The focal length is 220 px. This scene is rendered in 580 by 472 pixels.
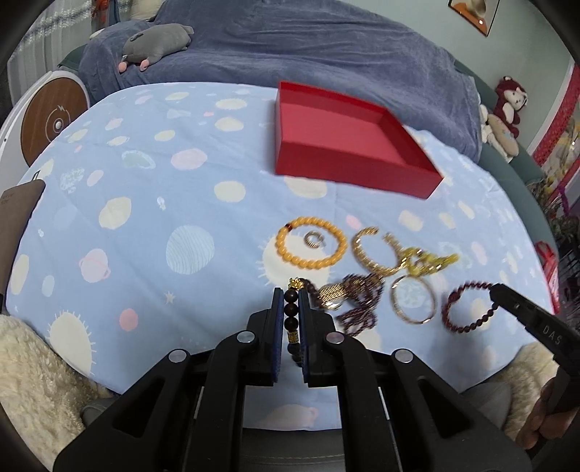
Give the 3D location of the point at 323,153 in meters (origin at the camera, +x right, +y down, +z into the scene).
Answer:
(0.037, -0.091, 0.233)

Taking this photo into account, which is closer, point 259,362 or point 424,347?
point 259,362

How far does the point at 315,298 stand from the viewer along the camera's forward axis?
174 mm

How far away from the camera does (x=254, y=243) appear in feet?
0.650

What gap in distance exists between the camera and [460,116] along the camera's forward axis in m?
0.927

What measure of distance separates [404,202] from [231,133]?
266 mm

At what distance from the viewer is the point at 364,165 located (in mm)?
247

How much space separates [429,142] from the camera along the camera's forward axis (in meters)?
0.456

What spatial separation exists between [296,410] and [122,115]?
518mm

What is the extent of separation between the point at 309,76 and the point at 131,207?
2.889 feet

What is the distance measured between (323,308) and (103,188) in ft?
0.915

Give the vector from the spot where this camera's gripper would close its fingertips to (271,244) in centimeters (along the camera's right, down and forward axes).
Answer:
(-1.7, -2.7, 7.1)

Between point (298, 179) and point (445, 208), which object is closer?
point (298, 179)

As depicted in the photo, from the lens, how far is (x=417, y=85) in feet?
3.104

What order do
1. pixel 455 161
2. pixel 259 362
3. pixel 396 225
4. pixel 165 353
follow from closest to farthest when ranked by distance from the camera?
pixel 259 362 → pixel 165 353 → pixel 396 225 → pixel 455 161

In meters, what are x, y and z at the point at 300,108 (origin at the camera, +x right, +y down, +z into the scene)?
(0.019, -0.249, 0.386)

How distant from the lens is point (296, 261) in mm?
193

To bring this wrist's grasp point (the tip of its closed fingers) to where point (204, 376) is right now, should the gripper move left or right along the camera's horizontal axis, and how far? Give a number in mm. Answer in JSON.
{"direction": "left", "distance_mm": 30}

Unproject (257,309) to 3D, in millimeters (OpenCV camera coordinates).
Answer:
(-25, 57, 165)

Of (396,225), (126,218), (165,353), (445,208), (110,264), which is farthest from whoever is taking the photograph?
(445,208)

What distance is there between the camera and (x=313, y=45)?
0.877 metres

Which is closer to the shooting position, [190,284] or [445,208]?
[190,284]

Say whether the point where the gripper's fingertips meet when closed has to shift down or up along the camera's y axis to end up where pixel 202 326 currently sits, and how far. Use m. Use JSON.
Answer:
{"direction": "down", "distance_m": 0.032}

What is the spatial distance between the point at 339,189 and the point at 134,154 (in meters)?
0.280

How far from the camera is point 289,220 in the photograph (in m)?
0.220

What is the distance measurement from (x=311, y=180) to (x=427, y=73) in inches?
56.91

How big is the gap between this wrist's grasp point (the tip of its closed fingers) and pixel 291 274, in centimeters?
5.8
